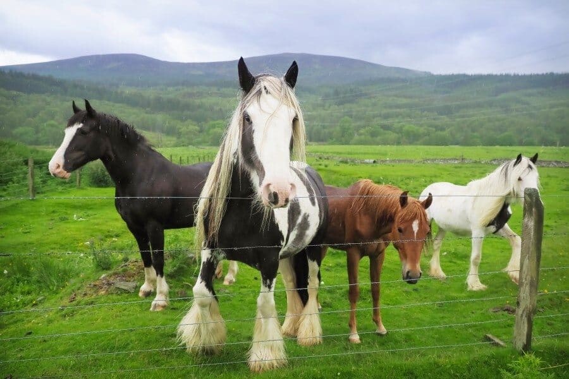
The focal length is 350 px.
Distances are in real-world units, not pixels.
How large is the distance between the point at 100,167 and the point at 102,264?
13647 millimetres

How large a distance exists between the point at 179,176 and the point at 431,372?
175 inches

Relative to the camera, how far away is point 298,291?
4.74 metres

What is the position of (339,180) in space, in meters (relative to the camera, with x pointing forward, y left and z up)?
(20.06, -3.13, 0.53)

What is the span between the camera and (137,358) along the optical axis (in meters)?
3.61

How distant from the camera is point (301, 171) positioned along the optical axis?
4305 millimetres

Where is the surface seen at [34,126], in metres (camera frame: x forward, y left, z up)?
(53.34, 38.10, 9.68)

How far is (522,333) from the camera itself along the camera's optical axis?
346cm

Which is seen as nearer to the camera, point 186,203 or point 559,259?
point 186,203

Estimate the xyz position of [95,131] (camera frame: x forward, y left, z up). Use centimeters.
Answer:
(514, 277, 85)

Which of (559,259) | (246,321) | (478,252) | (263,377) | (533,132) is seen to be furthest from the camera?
(533,132)

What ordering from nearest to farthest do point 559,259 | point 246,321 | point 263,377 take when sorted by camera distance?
point 263,377, point 246,321, point 559,259

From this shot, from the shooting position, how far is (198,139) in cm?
6688

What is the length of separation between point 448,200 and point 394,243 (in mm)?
4694

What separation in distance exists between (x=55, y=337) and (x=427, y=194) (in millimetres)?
7732

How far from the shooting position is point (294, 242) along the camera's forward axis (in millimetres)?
3980

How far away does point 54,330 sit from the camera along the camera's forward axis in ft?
14.3

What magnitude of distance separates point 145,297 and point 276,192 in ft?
14.3

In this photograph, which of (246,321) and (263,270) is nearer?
(263,270)

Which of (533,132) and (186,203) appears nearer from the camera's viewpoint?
(186,203)

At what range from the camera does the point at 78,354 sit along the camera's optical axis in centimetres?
370

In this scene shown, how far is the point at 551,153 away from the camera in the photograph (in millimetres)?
37219

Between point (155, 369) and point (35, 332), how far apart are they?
2.16m
